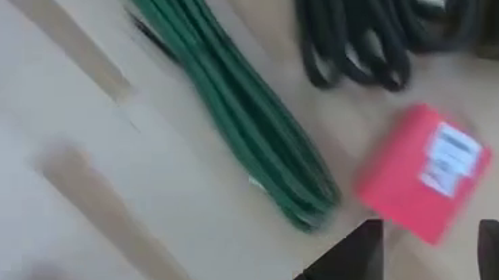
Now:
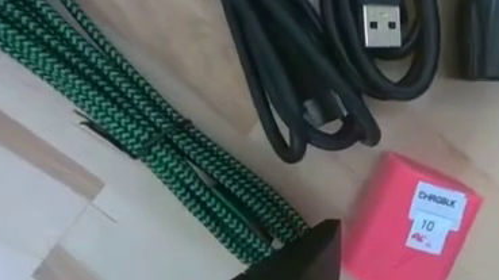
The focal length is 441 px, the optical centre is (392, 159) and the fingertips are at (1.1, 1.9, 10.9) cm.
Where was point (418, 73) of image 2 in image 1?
[454, 31]
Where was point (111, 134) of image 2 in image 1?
[160, 33]
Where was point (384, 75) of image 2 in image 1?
[423, 27]
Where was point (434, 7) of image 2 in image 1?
out of view
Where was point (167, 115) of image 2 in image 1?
[213, 29]
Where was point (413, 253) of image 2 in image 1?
[426, 189]
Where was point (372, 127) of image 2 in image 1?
[405, 69]
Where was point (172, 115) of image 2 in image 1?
[217, 30]
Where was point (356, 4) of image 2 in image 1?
out of view
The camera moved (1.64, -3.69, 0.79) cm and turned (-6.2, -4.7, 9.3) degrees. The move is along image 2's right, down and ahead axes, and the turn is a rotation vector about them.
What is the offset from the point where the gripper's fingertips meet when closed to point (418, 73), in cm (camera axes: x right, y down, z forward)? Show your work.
Match in image 1: (454, 31)
Lens distortion: small
Corrected for the turn = (454, 31) rotated by (6.2, 4.7, -9.3) degrees = (468, -37)
Shift in y = -37 - 73 = -110 px
Pixels from centre = -37 - 159 = -196 px
Depth = (focal length * move down - pixels from centre * move ahead) / shift = (441 * (-3.69) - (-196) * 0.79) / (-110) = (-1627.29 - (-154.84)) / (-110) = -1472.45 / (-110) = 13.4 cm
Right of the camera = (x - centre x) * depth / focal length = (418 - 392) * 13.4 / 441 = 0.8 cm
Down from the camera = (y - centre y) * depth / focal length = (73 - 159) * 13.4 / 441 = -2.6 cm
From the fingertips = (right, down, depth) - fingertips = (0.8, -2.6, 13.4) - (1.1, 1.9, 10.9) = (-0.3, -4.5, 2.5) cm
Between the fingers? no
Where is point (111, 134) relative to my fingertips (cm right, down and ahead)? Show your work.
Match in image 1: (160, 33)
Lens distortion: small
Corrected for the turn = (160, 33) rotated by (6.2, 4.7, -9.3) degrees = (177, 23)
Shift in y = 23 - 134 = -111 px
Pixels from centre = 23 - 159 = -136 px
Depth = (focal length * move down - pixels from centre * move ahead) / shift = (441 * (-3.69) - (-136) * 0.79) / (-111) = (-1627.29 - (-107.44)) / (-111) = -1519.85 / (-111) = 13.7 cm
Right of the camera = (x - centre x) * depth / focal length = (111 - 392) * 13.7 / 441 = -8.7 cm
Down from the camera = (y - centre y) * depth / focal length = (134 - 159) * 13.7 / 441 = -0.8 cm
From the fingertips = (right, down, depth) - fingertips = (-8.7, -0.8, 13.7) - (1.1, 1.9, 10.9) = (-9.8, -2.7, 2.8) cm
Between the fingers? no
